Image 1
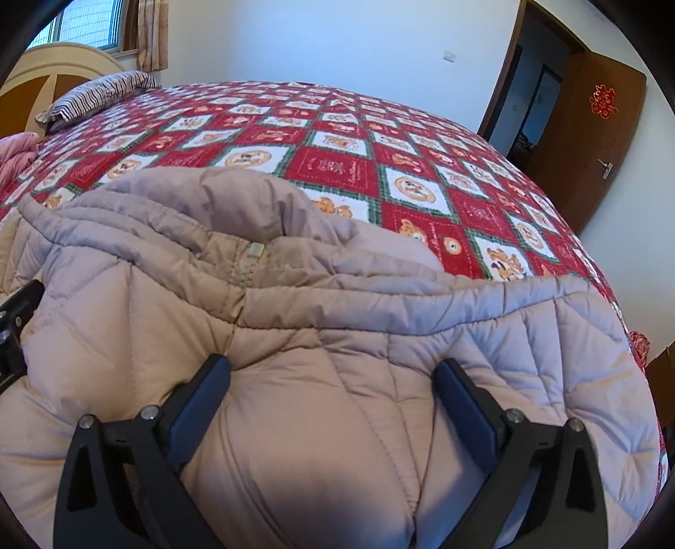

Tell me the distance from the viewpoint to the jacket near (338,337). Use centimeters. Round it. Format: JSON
{"result_cm": 10}
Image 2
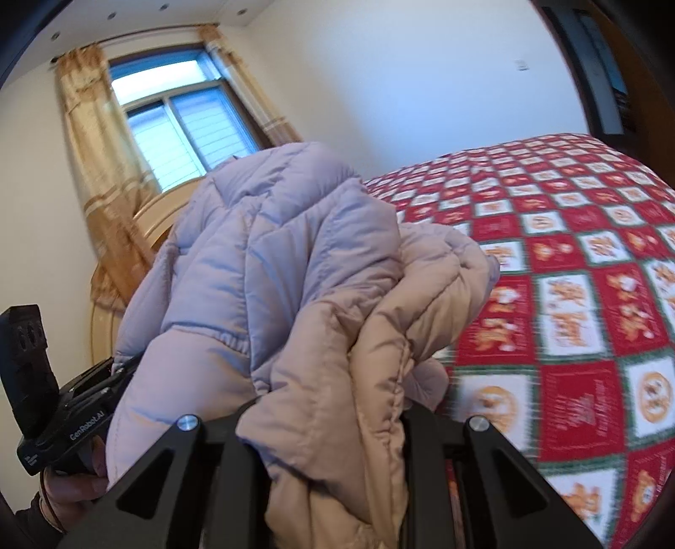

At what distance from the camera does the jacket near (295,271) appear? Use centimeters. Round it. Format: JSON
{"result_cm": 12}
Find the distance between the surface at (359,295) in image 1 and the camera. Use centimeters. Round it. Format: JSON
{"result_cm": 11}
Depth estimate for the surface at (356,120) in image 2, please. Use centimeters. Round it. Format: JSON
{"result_cm": 184}
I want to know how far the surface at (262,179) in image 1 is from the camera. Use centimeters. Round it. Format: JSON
{"result_cm": 13}
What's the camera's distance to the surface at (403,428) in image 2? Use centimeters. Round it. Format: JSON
{"result_cm": 7}
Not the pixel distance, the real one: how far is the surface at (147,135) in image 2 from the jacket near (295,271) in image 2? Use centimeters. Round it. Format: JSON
{"result_cm": 186}
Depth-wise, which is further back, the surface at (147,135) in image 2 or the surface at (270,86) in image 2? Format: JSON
{"result": "surface at (270,86) in image 2"}
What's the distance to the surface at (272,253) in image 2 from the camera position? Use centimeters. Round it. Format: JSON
{"result_cm": 12}
